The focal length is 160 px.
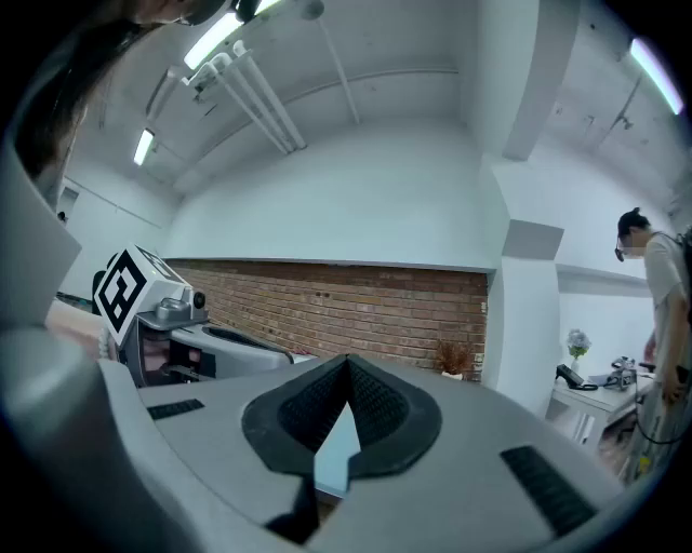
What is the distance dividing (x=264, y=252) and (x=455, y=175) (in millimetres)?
1635

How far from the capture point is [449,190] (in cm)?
93.9

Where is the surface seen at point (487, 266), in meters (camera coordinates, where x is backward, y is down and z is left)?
(-0.767, -0.054, -0.787)

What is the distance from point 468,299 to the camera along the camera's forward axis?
2.865 ft

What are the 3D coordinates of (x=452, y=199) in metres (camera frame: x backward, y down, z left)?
(-0.920, -0.509, -0.686)

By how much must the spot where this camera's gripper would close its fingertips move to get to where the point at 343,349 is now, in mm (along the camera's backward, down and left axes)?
(-929, 441, 31)

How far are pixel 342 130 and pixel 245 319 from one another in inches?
87.85

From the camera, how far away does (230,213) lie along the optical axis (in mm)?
1710

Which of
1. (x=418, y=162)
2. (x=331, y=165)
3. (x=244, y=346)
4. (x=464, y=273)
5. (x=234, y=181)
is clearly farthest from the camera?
(x=234, y=181)

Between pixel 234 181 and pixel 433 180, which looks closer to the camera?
pixel 433 180

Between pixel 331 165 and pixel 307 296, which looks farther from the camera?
pixel 331 165

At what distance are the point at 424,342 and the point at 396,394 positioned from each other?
1.007 meters

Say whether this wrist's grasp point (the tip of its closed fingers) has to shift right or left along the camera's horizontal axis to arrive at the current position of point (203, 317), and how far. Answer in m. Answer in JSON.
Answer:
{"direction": "left", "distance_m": 0.157}

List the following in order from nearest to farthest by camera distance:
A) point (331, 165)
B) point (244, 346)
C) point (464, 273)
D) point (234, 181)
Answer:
point (244, 346), point (464, 273), point (331, 165), point (234, 181)

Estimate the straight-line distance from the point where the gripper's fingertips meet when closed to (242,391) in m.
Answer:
0.066

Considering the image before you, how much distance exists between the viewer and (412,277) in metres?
1.019

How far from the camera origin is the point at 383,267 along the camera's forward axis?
1.093 meters

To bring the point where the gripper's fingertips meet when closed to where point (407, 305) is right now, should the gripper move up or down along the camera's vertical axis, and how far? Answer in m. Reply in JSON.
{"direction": "down", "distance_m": 0.133}

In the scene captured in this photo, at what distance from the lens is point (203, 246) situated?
177.3 centimetres

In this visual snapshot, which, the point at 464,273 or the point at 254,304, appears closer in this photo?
the point at 464,273

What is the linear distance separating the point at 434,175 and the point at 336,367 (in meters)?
1.354

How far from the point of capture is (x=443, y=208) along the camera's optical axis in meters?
0.925

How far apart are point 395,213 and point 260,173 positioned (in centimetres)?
183.9

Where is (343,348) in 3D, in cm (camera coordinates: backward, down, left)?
(-103.8, 48.7, 3.8)

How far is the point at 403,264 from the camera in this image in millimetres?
946

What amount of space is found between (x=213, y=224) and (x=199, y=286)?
898mm

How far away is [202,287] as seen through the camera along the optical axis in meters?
1.772
